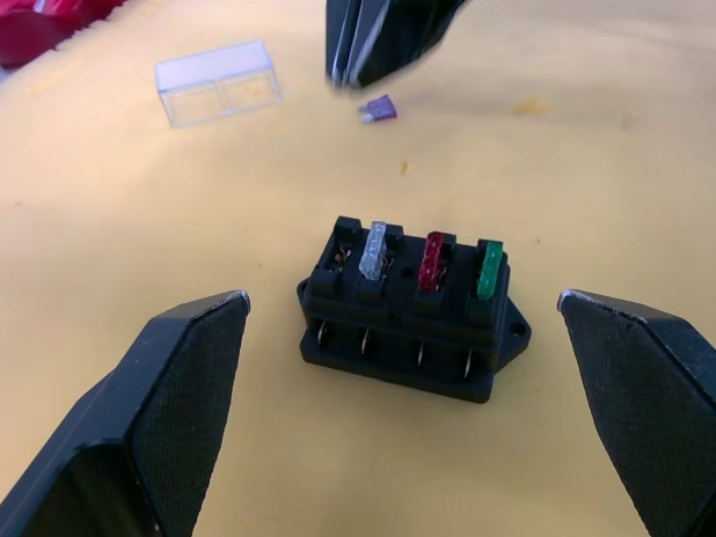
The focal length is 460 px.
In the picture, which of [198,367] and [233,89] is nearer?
[198,367]

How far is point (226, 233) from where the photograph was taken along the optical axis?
0.201 metres

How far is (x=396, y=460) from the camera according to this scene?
134 mm

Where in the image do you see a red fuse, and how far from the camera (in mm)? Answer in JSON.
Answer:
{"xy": [433, 258], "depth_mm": 132}

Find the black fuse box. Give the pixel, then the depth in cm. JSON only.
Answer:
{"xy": [408, 313], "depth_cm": 13.3}

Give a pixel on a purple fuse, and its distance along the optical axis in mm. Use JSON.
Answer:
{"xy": [380, 108], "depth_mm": 254}

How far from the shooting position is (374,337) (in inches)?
5.74

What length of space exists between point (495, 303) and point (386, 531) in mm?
68

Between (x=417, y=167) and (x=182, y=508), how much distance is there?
0.605 ft

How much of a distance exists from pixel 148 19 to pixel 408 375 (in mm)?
388

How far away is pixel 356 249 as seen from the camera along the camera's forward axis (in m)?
0.150

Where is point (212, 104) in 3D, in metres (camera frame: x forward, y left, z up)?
(0.271, 0.087, 0.098)

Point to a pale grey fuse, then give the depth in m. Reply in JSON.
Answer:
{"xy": [373, 249], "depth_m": 0.136}

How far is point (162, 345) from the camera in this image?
0.069 meters

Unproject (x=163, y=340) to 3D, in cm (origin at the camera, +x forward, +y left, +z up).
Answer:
(7.0, 3.0, -1.1)

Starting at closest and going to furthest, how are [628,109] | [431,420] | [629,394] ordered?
[629,394]
[431,420]
[628,109]

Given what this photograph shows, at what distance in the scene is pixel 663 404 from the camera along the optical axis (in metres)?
0.068

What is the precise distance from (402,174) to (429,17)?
11.3cm

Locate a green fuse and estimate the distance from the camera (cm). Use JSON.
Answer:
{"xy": [489, 267], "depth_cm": 13.0}

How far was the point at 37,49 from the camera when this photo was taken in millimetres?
341

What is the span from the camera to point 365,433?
14.0 centimetres

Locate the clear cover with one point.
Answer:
[217, 82]

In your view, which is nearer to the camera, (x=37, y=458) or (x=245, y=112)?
(x=37, y=458)
